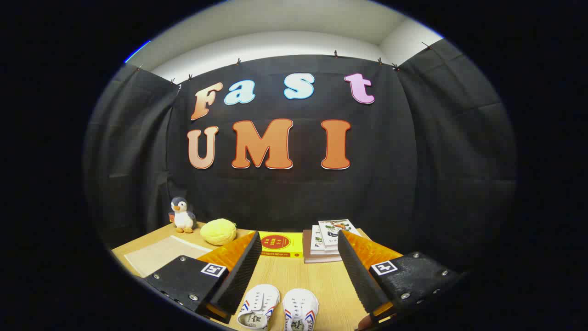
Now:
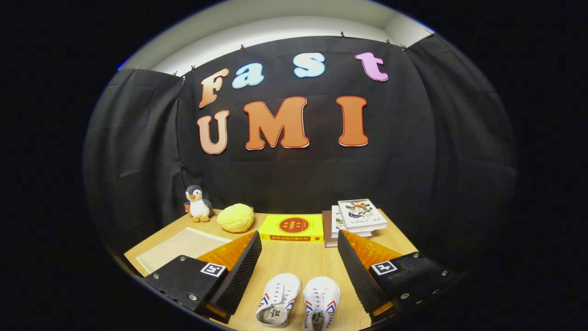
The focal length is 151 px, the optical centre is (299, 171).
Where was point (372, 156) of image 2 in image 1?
[353, 178]
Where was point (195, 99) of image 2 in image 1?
[187, 111]
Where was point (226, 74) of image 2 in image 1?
[219, 88]
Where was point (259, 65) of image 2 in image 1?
[251, 83]
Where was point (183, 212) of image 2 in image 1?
[167, 221]
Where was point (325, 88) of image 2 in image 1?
[312, 111]
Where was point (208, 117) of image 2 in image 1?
[198, 131]
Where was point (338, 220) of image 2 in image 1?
[317, 238]
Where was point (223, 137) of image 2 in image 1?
[211, 152]
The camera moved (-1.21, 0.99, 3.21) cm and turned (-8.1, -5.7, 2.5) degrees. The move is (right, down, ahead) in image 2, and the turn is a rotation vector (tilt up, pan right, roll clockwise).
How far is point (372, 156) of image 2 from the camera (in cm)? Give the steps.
In image 1: (353, 178)
Lens distortion: too large to triangulate
Estimated depth ≈ 73.8 cm
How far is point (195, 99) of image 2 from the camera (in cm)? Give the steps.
In image 1: (187, 111)
Lens distortion: too large to triangulate
Estimated depth ≈ 83.0 cm
